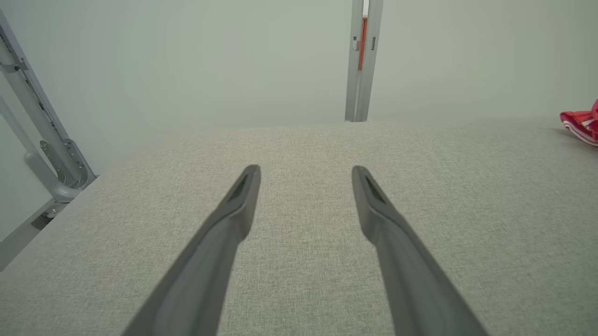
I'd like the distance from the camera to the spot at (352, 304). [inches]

About 7.1 inches from the camera.

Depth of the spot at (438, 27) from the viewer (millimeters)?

Its depth is about 636 millimeters.

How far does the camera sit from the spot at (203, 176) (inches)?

The spot at (203, 176) sits about 12.8 inches away.

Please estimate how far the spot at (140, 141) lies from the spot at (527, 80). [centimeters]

About 133.6 centimeters.

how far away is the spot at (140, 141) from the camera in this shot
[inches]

Approximately 31.3 inches.

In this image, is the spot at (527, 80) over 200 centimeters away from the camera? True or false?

False

